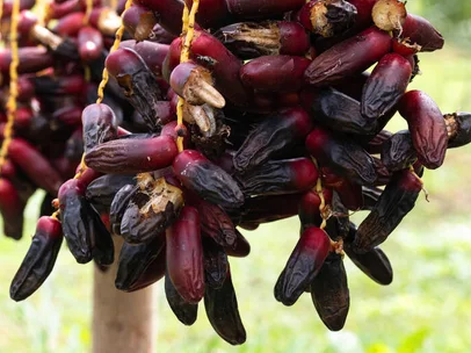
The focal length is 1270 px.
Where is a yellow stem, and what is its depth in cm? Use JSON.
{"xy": [128, 6], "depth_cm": 66.1}
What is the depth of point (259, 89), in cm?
62.2
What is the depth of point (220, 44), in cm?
62.5
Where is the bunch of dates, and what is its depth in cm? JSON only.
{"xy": [37, 106], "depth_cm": 82.3}
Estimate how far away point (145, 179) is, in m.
0.614
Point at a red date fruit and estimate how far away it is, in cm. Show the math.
Pixel: (132, 155)
Endpoints: (85, 160), (176, 150)
Apparent size = sqrt((176 - 85)^2 + (160 - 150)^2) = 92 px
Real size ≈ 4.4 cm
Depth = focal length * real size / apparent size = 1270 * 4.4 / 92 = 60.7 cm
